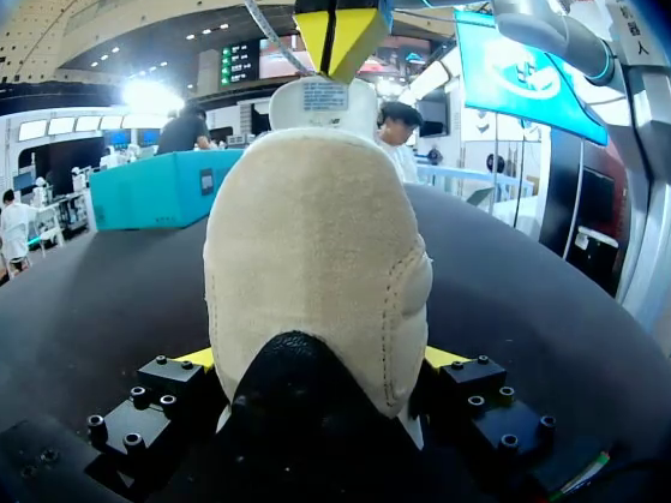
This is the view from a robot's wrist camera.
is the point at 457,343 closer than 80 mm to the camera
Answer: No.
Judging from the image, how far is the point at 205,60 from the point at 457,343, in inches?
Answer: About 300.0 in.
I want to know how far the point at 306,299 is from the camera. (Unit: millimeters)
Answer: It's roughly 65 mm from the lens.
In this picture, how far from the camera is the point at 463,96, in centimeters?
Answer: About 104.8 cm from the camera.
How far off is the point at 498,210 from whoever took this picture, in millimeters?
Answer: It's 1645 mm away.
